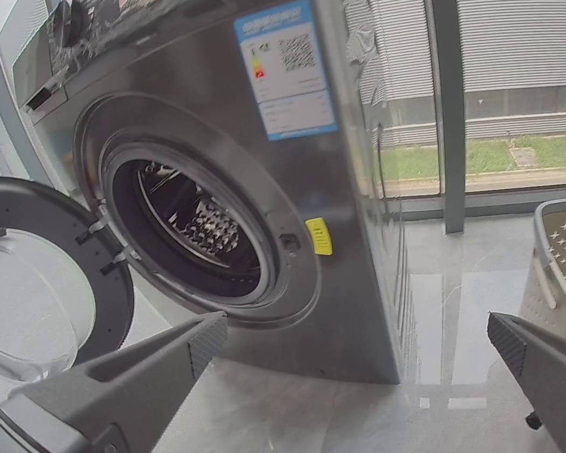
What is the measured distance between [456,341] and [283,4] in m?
0.737

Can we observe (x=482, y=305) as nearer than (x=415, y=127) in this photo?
Yes

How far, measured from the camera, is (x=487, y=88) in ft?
1.905

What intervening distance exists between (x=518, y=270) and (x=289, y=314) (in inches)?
26.18

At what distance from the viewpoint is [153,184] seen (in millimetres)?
570

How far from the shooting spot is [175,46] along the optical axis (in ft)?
0.739

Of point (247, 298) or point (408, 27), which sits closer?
point (247, 298)

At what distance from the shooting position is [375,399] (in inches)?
22.37

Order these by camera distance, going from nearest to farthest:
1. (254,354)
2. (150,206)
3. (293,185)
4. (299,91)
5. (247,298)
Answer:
(299,91) → (293,185) → (247,298) → (150,206) → (254,354)

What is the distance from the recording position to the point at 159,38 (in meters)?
0.224

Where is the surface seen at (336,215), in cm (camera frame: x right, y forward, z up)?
(5.5, 28.9, 1.1)

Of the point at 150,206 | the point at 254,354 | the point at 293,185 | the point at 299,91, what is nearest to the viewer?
the point at 299,91

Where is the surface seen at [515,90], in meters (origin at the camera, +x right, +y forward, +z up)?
(0.649, 0.552, 0.370)

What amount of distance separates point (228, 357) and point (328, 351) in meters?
0.358

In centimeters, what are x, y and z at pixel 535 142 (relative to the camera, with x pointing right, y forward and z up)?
(78.0, 61.9, 23.7)

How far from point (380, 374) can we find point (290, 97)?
1.837 ft

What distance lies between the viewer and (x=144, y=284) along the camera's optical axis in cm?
63.3

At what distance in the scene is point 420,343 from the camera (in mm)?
622

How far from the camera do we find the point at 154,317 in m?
1.004

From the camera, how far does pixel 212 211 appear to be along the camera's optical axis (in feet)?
2.343

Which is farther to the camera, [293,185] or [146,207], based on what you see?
[146,207]

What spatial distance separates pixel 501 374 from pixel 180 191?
83.8 cm
